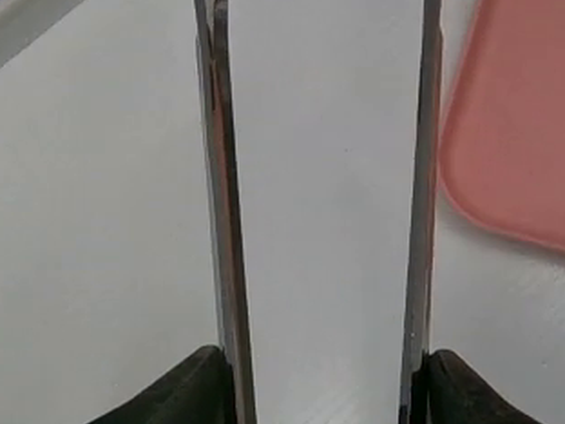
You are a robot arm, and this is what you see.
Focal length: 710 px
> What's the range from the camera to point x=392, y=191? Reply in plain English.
The camera is 31.3 centimetres from point x=392, y=191.
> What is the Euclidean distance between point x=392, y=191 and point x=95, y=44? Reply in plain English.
I'd say 16.6 centimetres.
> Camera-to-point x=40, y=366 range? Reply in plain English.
About 33.2 centimetres from the camera.
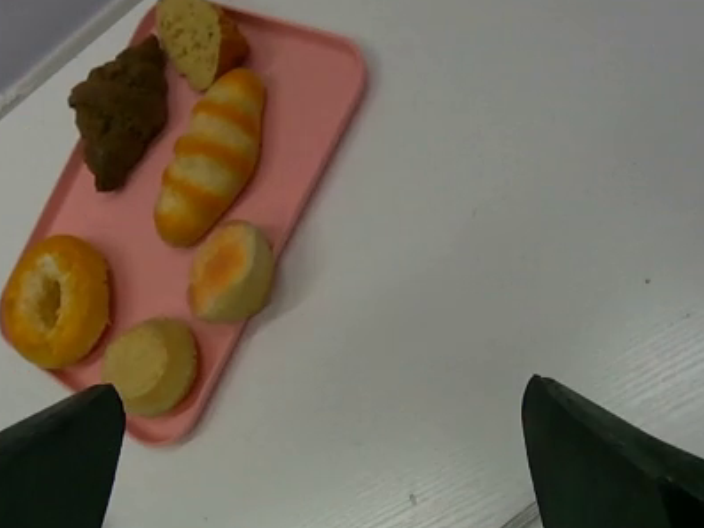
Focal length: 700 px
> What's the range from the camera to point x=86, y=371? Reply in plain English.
The camera is 50.7 centimetres from point x=86, y=371.
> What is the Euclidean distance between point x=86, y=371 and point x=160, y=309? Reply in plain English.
I'd say 7.7 centimetres.
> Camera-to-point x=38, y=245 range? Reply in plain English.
About 51.5 centimetres from the camera.
